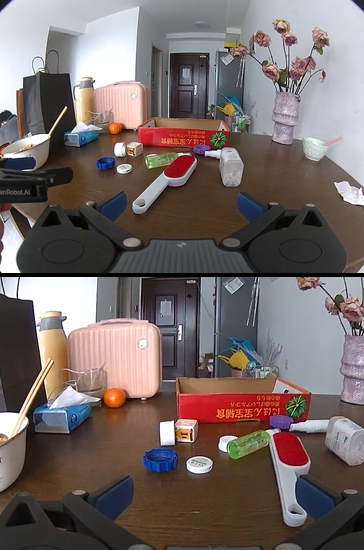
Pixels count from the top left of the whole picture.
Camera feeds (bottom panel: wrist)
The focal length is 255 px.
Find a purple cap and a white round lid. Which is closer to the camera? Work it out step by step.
Purple cap: at (279, 421), depth ≈ 54.6 cm
White round lid: at (200, 464), depth ≈ 38.4 cm
Compare the depths: 38.4 < 54.6
Closer to the camera: white round lid
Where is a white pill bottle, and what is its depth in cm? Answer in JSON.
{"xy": [348, 440], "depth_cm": 38.7}
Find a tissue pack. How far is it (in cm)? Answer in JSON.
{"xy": [62, 418], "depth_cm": 48.0}
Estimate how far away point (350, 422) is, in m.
0.415
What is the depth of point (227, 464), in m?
0.404
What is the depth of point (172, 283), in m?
4.468
